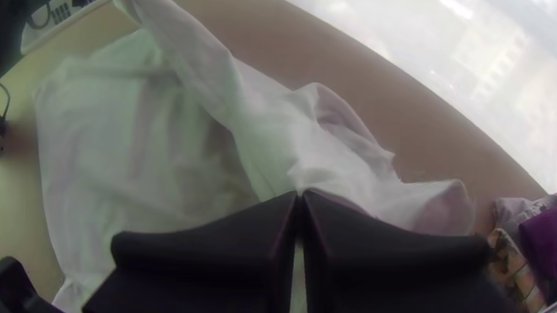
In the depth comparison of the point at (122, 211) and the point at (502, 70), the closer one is the point at (122, 211).
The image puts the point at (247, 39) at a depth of 42 cm.
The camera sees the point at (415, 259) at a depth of 4 cm.
